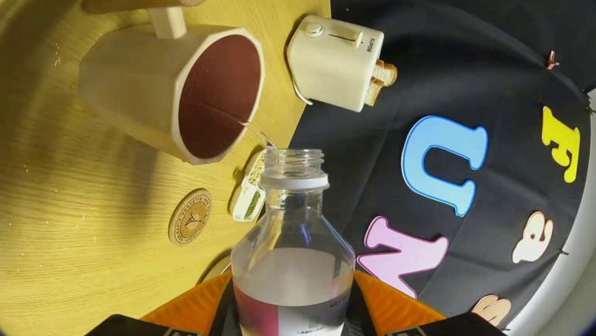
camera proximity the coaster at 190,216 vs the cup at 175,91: The cup.
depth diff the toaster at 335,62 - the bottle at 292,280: 31 cm.
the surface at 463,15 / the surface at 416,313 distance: 124 cm.
